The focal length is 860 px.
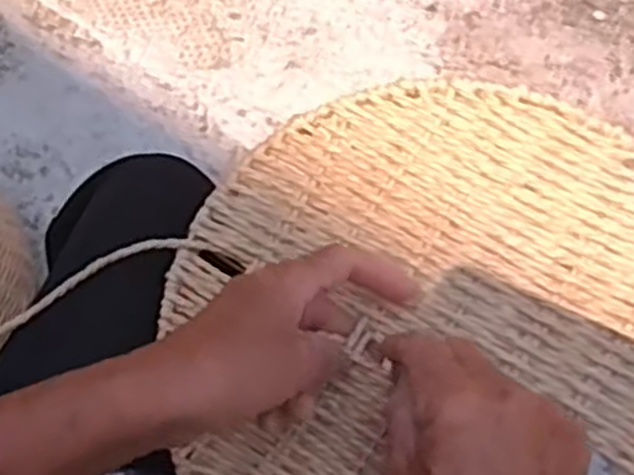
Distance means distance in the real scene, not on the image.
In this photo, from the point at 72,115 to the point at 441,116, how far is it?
78.7cm

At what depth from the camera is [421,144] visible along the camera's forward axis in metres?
0.47

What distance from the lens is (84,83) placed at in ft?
3.87

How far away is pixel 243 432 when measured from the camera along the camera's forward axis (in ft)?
1.47

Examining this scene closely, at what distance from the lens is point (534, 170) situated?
1.508 ft

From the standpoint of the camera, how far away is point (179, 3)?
1.29m

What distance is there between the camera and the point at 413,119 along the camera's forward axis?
1.554ft

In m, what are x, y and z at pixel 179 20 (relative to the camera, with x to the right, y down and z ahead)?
(-0.209, -0.327, 1.272)

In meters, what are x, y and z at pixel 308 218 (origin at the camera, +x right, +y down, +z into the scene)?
(-0.006, -0.011, 0.468)

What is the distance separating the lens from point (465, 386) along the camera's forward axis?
0.37 metres

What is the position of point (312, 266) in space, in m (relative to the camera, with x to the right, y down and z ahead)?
(-0.004, 0.013, 0.403)

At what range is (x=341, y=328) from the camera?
45.0 cm

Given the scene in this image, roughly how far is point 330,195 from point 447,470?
16.5 cm

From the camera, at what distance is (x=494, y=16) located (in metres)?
1.36

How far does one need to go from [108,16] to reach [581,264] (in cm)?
98.7

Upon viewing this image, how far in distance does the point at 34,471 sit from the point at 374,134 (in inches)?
9.85
